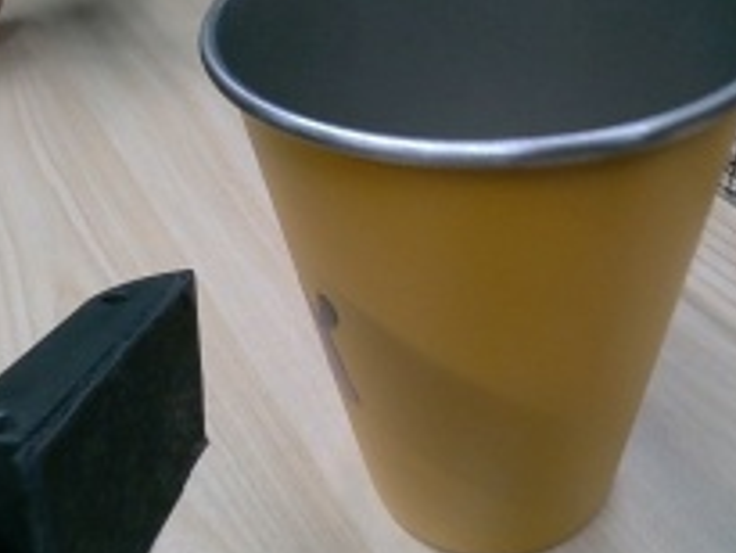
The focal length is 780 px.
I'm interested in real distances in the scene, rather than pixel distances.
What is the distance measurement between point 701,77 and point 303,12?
0.238 feet

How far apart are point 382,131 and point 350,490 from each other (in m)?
0.083

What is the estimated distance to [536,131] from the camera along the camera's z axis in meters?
0.170

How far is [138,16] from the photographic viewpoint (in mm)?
407

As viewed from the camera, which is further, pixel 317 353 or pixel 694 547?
pixel 317 353

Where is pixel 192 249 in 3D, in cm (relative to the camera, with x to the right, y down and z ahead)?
(-5.6, -0.9, 25.8)

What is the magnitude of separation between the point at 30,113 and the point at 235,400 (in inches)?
7.77

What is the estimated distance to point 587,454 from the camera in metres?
0.144

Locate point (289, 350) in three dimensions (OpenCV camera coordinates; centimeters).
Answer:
(-2.1, 2.0, 22.1)

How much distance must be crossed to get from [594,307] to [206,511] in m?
0.113

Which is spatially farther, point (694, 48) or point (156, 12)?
point (156, 12)

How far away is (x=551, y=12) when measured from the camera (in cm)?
15.4

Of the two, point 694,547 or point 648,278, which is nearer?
point 648,278

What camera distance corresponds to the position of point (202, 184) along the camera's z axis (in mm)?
286

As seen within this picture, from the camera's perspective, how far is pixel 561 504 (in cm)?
15.3

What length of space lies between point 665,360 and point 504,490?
8.1 cm

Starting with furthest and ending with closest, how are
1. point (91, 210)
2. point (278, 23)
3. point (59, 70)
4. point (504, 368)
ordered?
1. point (59, 70)
2. point (91, 210)
3. point (278, 23)
4. point (504, 368)

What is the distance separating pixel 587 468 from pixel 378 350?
0.054 m

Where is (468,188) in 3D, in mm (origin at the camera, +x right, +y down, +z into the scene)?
(12, -10, 91)

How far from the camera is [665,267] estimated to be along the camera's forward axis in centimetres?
11.3

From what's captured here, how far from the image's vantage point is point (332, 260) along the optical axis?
0.372 ft

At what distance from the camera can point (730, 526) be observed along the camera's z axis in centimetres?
16.6

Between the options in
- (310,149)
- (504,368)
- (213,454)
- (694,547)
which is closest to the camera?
(310,149)
